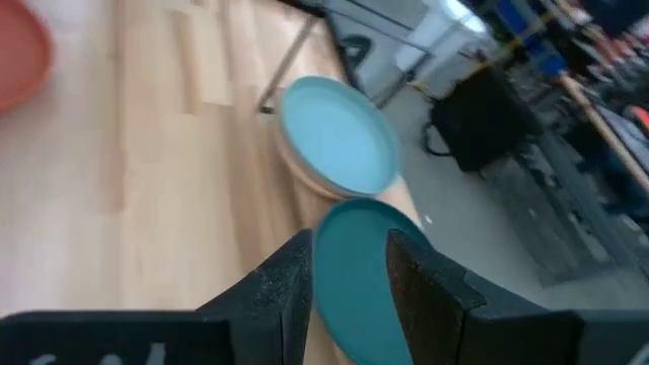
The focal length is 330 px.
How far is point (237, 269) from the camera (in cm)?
36.0
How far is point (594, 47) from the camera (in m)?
2.489
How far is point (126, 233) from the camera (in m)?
0.316
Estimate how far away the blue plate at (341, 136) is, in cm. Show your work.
Actual size ≈ 18.9 cm
Opposite edges: (291, 86), (390, 185)
Size in pixels = √((390 - 291)² + (185 - 86)²) = 140 px
Depth = focal length · actual size / size in pixels = 330 · 18.9 / 140 = 44.5 cm
